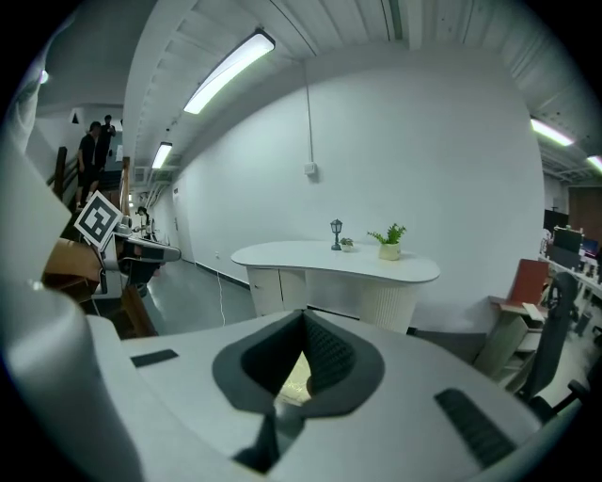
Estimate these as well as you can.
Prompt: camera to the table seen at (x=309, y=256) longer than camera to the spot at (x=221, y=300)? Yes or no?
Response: no

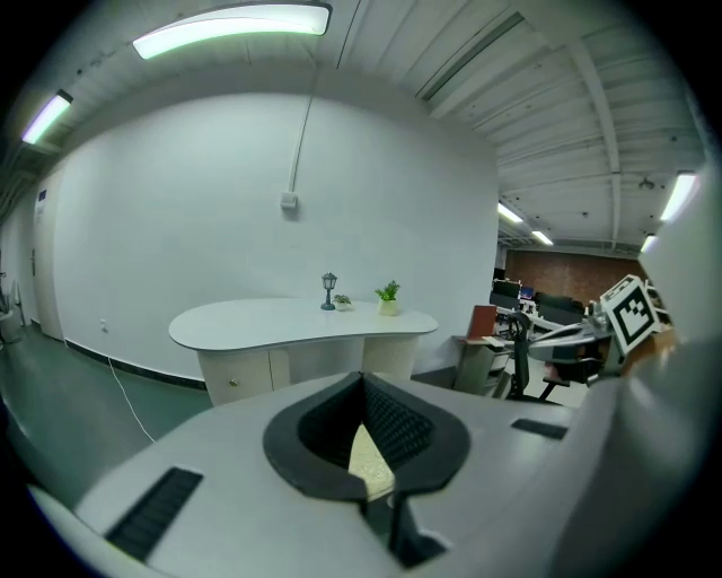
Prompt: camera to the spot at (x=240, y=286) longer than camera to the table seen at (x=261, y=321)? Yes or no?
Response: yes

